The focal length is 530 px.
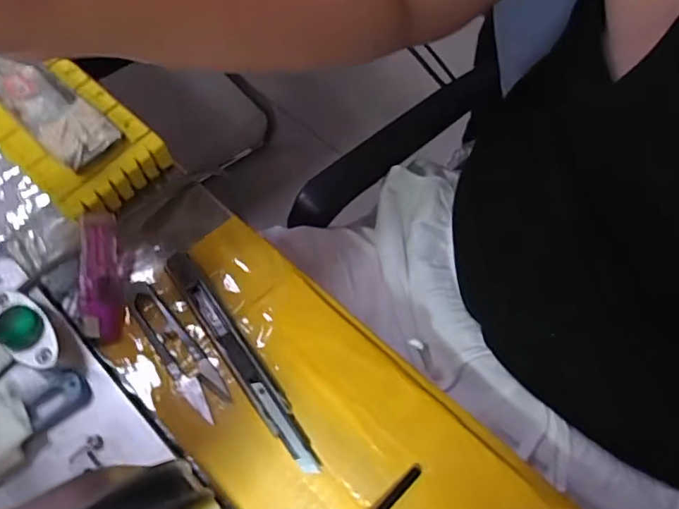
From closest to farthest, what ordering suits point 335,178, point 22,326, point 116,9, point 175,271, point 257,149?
point 116,9 < point 22,326 < point 175,271 < point 335,178 < point 257,149

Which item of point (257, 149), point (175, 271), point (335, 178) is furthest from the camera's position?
point (257, 149)

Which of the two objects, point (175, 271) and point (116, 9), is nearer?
point (116, 9)

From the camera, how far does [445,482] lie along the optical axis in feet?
0.984

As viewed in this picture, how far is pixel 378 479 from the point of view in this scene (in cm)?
29.9

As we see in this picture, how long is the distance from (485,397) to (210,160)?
3.309 feet

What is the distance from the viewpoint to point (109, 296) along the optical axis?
0.331m

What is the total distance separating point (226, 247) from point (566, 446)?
26.7 centimetres

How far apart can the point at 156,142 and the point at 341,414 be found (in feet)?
0.724

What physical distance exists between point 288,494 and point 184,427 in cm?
7.1

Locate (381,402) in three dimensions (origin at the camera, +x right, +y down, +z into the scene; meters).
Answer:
(0.025, 0.089, 0.319)

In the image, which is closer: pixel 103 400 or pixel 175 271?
pixel 103 400

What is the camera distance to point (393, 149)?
535 millimetres

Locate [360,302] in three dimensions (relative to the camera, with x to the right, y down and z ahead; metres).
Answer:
(0.017, 0.038, 0.428)

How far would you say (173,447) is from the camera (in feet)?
0.984

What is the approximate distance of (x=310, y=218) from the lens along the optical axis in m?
0.511

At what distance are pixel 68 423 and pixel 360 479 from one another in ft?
0.547

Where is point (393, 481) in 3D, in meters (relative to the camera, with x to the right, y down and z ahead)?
(0.030, 0.127, 0.299)

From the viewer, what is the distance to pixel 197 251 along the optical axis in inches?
13.84

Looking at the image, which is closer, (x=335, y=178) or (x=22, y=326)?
(x=22, y=326)

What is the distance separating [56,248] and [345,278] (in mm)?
219

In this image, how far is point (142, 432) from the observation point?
0.981 feet

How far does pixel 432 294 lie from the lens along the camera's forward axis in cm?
42.4
